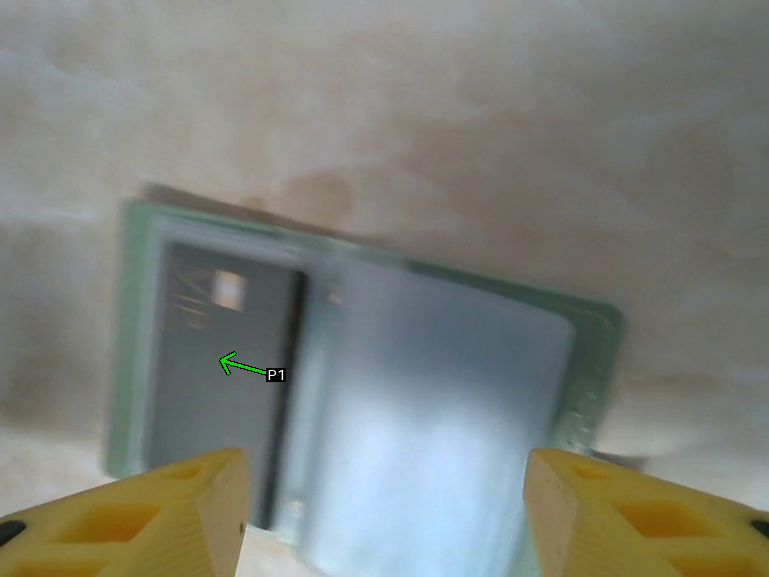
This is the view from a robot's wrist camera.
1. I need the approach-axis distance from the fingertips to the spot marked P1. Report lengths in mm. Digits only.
58
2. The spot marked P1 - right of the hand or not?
Nope.
